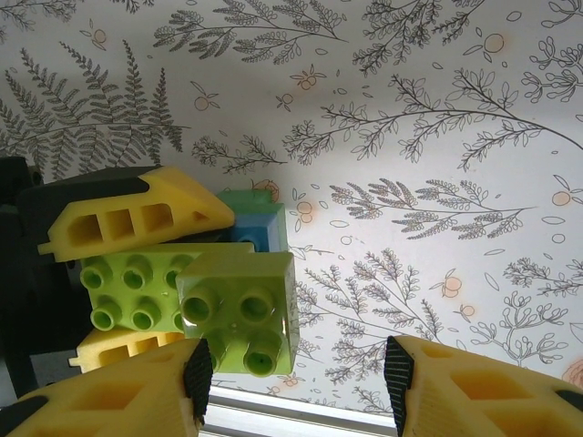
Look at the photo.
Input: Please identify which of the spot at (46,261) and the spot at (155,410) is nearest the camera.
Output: The spot at (155,410)
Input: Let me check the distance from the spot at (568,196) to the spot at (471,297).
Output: 76mm
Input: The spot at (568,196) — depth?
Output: 189mm
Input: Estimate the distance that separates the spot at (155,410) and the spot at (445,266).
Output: 190mm
